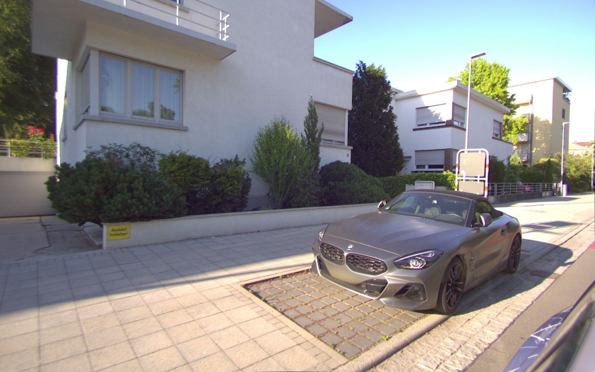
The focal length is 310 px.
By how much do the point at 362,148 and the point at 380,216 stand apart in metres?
14.1

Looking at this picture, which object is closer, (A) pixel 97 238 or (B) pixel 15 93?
(A) pixel 97 238

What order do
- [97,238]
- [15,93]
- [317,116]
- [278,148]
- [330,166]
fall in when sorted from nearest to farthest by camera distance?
[97,238], [278,148], [317,116], [330,166], [15,93]

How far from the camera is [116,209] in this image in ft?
16.9

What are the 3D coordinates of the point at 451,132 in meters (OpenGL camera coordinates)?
(10.78, 3.30, -21.06)

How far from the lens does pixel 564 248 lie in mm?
7132

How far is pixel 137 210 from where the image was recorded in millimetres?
5254

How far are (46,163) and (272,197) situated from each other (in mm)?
13053

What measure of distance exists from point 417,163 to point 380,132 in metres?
6.98

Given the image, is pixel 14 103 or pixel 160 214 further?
pixel 14 103

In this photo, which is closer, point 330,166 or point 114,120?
point 114,120

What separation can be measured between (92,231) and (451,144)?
69.9 feet

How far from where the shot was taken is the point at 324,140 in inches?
516

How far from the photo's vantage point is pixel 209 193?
27.4 feet

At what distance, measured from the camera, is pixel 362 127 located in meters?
17.8

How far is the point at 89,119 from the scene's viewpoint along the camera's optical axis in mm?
7495

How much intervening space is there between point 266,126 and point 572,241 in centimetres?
917

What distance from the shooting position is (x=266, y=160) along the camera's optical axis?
9.27m

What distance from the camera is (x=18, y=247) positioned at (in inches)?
205

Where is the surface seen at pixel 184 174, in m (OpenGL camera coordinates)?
(-2.52, 0.17, -7.13)

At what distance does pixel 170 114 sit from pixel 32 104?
87.0 feet

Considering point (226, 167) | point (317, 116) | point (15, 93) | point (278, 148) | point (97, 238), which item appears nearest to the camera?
point (97, 238)

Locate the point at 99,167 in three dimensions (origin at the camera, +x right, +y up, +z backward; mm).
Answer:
(-3500, 259, -5555)
